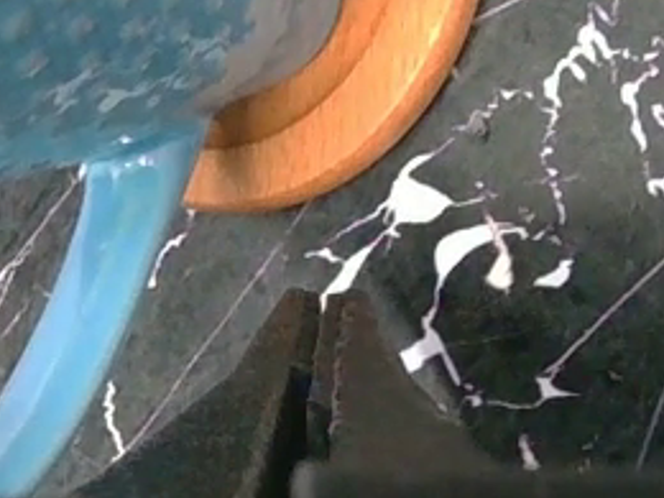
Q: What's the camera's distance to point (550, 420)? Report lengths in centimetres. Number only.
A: 15.7
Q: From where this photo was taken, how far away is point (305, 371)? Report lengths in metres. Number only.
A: 0.114
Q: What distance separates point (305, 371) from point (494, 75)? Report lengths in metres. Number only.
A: 0.063
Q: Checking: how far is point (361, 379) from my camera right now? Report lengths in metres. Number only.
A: 0.107
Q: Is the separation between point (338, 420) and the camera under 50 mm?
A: no
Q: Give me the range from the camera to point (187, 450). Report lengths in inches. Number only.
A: 3.6
